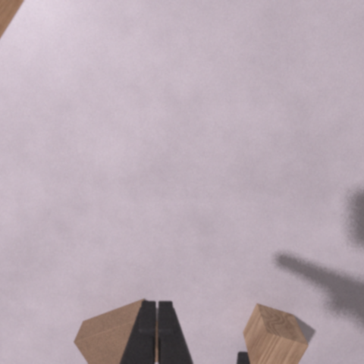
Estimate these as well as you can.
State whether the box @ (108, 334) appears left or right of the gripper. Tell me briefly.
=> left
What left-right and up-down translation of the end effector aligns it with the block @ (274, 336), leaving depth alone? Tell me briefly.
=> I'd say 94 mm to the right and 101 mm down.
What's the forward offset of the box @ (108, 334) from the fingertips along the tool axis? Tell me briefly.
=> 145 mm forward.
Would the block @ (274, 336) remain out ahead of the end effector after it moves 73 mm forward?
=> yes
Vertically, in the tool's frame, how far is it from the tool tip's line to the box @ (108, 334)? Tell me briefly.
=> You need 115 mm down.
